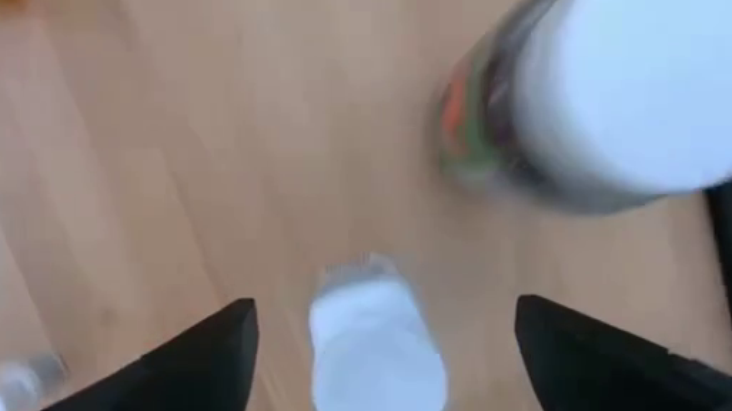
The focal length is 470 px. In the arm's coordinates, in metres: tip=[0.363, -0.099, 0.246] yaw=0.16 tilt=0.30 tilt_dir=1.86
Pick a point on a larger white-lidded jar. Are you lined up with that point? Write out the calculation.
Larger white-lidded jar: pixel (634, 87)
Where the gripper would land: (388, 296)
Gap right in the image ≈ 0.047 m
Gap up in the image ≈ 0.051 m
Image right, in the arm's axes = (cos(yaw), sin(yaw)) = (cos(0.16), sin(0.16)) = (0.987, 0.159)
Image up, in the arm's axes = (-sin(yaw), cos(yaw)) = (-0.159, 0.987)
Move = gap right * image right + gap up * image up = 0.047 * (0.987, 0.159) + 0.051 * (-0.159, 0.987) = (0.038, 0.058) m
Target = tip + move = (0.363, -0.099) + (0.038, 0.058) = (0.401, -0.041) m
Distance to move = sqrt(0.038^2 + 0.058^2) = 0.069 m
Lined up (within 0.02 m)? 0.069 >= 0.02, so no
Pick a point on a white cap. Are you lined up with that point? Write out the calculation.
White cap: pixel (377, 363)
Where the gripper would land: (388, 296)
Gap right in the image ≈ -0.003 m
Gap up in the image ≈ -0.019 m
Image right, in the arm's axes = (cos(yaw), sin(yaw)) = (cos(0.16), sin(0.16)) = (0.987, 0.159)
Image up, in the arm's axes = (-sin(yaw), cos(yaw)) = (-0.159, 0.987)
Move = gap right * image right + gap up * image up = -0.003 * (0.987, 0.159) + (-0.019) * (-0.159, 0.987) = (0.000, -0.019) m
Target = tip + move = (0.363, -0.099) + (0.000, -0.019) = (0.363, -0.118) m
Distance to move = sqrt(0.000^2 + (-0.019)^2) = 0.019 m
Lined up (within 0.02 m)? 0.019 < 0.02, so yes
